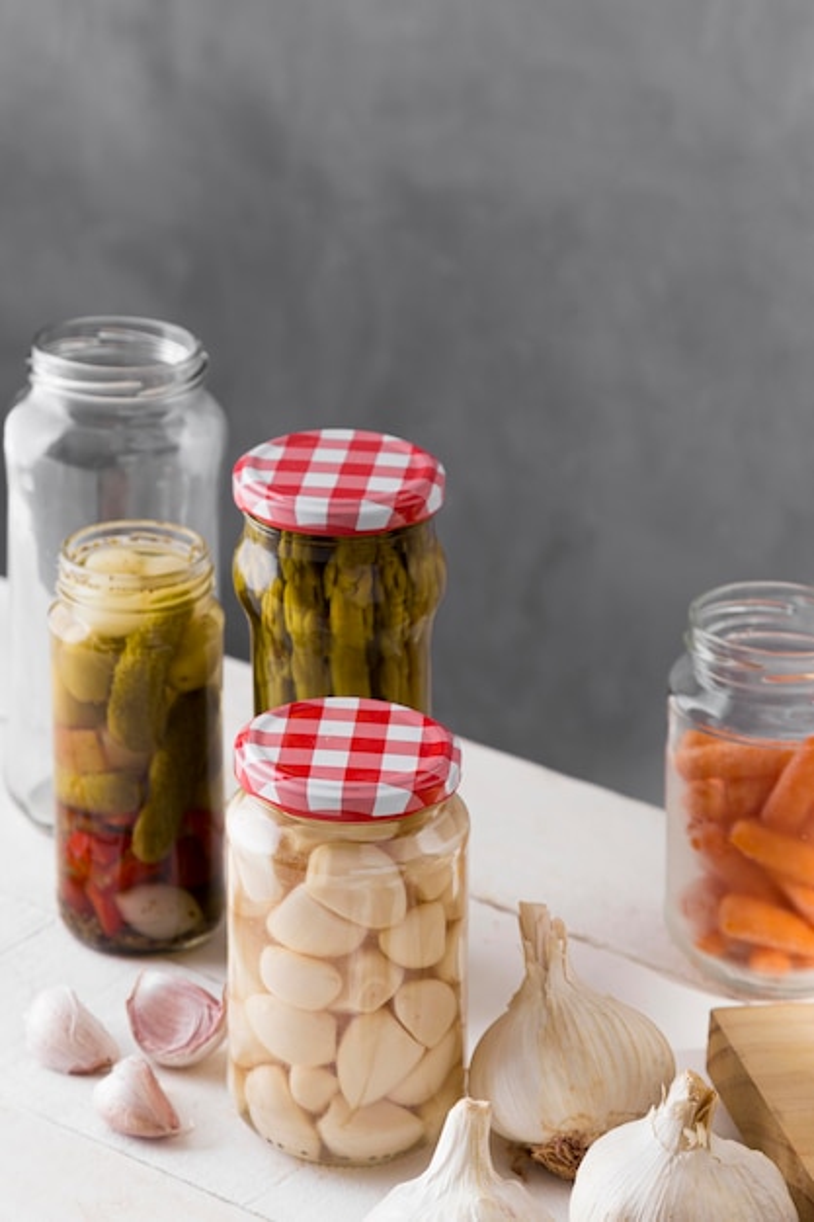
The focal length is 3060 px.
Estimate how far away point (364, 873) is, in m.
0.865
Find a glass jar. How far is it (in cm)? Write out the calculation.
Position in the image: (348, 928)
Endpoints: (348, 697), (348, 1162)
Apparent size = 1162 − 697 = 465 px
Actual size ≈ 13.3 cm
Distance = focal length × actual size / apparent size = 3060 × 13.3 / 465 = 87.5 cm
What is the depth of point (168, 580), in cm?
97.4
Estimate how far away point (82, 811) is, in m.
0.987
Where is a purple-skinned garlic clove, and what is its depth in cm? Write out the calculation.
Position in the image: (174, 1018)
Endpoints: (133, 986), (213, 1049)
Apparent size = √((213 − 133)² + (1049 − 986)²) = 102 px
Actual size ≈ 3.2 cm
Distance = focal length × actual size / apparent size = 3060 × 3.2 / 102 = 96.0 cm
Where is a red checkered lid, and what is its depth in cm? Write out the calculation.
Position in the image: (346, 760)
Endpoints: (235, 754), (459, 764)
Apparent size = √((459 − 235)² + (764 − 754)²) = 224 px
Actual size ≈ 6.4 cm
Distance = focal length × actual size / apparent size = 3060 × 6.4 / 224 = 87.4 cm
